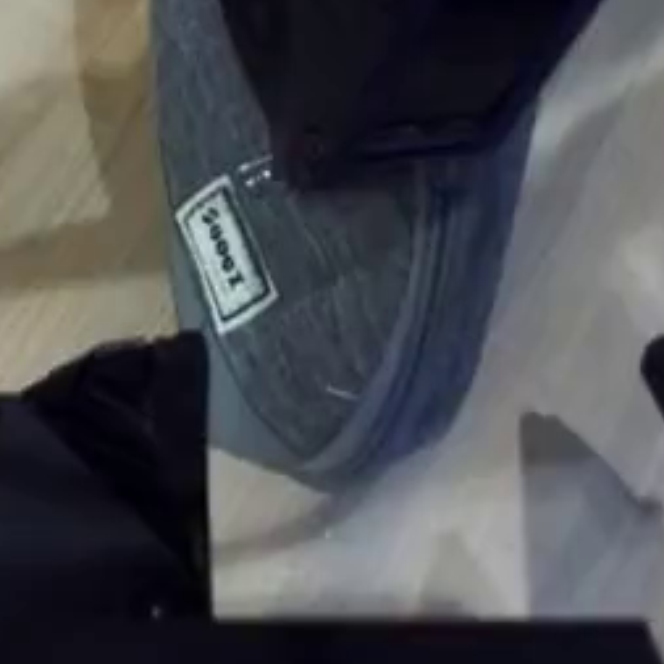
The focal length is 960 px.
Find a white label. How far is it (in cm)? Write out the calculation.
Pixel: (227, 250)
Edges: (199, 193), (249, 317)
Size in the image = sqrt((249 - 199)^2 + (317 - 193)^2) = 134 px
Actual size: about 3.6 cm
Depth = focal length * actual size / size in the image = 960 * 3.6 / 134 = 25.8 cm
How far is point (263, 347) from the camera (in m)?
0.235
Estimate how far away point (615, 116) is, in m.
0.323
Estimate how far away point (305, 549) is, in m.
0.262
